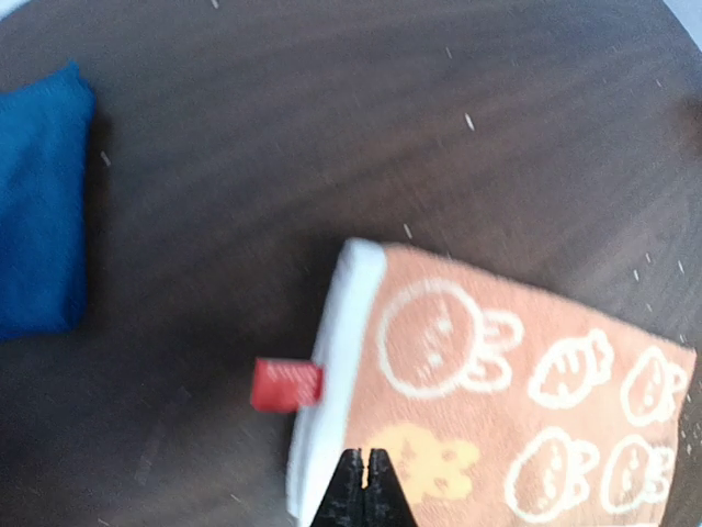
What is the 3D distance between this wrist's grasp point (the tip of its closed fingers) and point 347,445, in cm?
5.2

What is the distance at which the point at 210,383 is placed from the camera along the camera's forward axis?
0.149 metres

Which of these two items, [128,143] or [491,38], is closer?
[128,143]

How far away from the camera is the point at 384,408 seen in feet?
0.486

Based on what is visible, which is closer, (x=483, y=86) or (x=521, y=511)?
(x=521, y=511)

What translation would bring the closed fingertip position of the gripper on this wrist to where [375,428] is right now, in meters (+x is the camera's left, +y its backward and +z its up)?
(-0.005, -0.053, -0.012)

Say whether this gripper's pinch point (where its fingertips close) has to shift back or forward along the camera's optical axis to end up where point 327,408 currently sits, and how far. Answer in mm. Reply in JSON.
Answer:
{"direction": "forward", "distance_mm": 40}

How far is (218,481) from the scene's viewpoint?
0.142m

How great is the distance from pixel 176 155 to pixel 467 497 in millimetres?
220

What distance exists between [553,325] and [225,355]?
0.156 meters

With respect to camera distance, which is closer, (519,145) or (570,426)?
(570,426)

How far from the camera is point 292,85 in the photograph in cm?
17.8

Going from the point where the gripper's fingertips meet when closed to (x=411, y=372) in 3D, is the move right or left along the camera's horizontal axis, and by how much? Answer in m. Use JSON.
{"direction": "right", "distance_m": 0.021}

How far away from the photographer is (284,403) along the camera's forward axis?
12.6cm

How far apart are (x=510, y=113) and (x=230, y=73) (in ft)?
0.545

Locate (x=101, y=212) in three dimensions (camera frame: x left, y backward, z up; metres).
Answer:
(0.128, -0.150, 0.031)

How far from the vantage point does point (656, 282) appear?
205 mm

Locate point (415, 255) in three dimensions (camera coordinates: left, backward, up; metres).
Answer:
(-0.023, -0.153, 0.008)

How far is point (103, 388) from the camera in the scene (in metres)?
0.138

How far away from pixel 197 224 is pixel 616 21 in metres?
0.432

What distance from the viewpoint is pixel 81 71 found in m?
0.157

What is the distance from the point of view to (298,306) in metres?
0.161

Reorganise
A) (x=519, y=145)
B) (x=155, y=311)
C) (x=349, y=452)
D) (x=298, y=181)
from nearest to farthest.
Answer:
(x=349, y=452) → (x=155, y=311) → (x=298, y=181) → (x=519, y=145)

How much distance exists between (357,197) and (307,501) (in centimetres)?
13.8

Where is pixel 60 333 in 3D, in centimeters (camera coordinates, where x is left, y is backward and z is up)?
(14.5, -13.7, -2.8)

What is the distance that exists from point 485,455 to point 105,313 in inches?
7.47

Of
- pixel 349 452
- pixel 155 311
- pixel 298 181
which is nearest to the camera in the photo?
pixel 349 452
